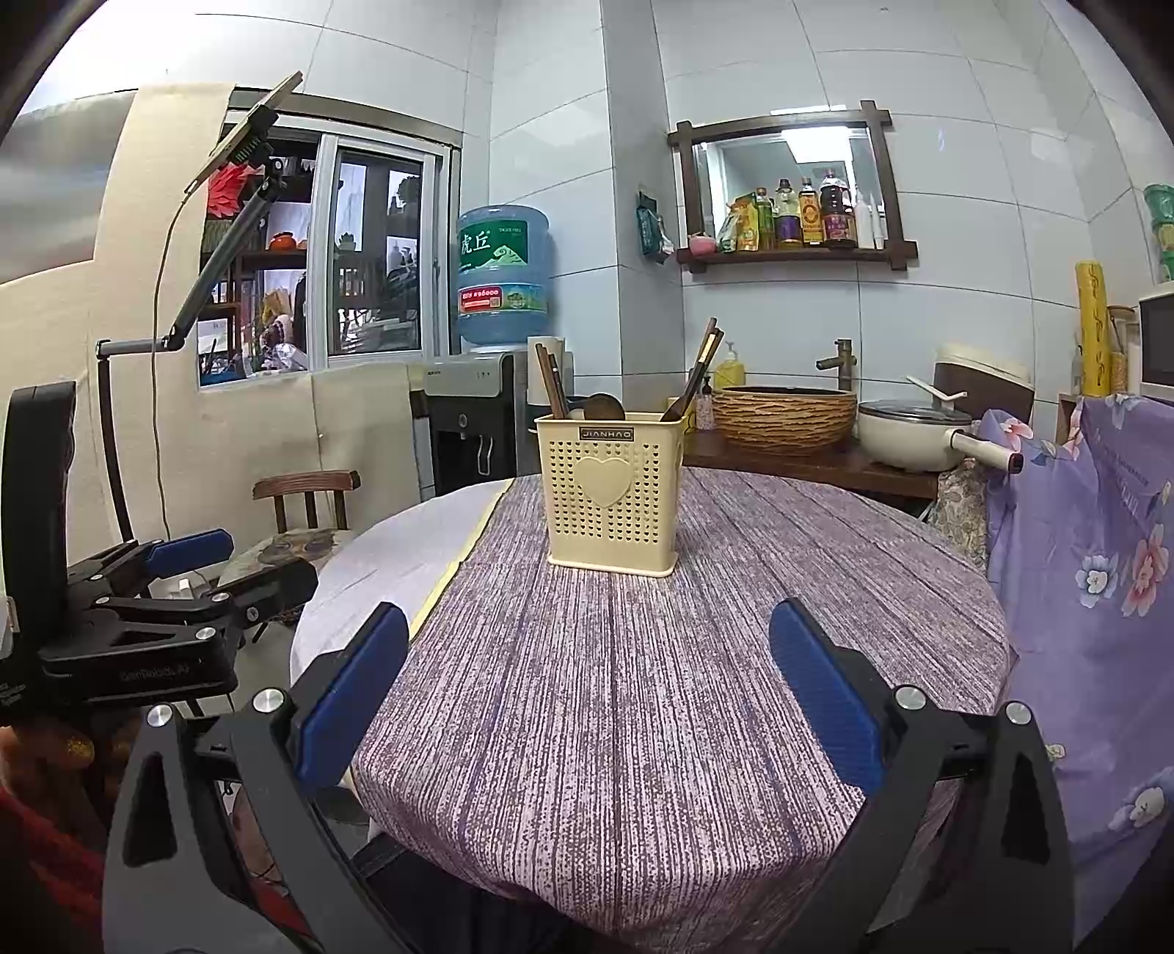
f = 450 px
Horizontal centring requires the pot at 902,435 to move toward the left.
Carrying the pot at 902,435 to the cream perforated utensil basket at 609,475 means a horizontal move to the left in the frame.
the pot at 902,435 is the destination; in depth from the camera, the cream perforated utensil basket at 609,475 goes farther
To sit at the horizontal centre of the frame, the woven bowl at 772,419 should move left.
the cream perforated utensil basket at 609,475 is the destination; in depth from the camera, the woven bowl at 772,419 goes closer
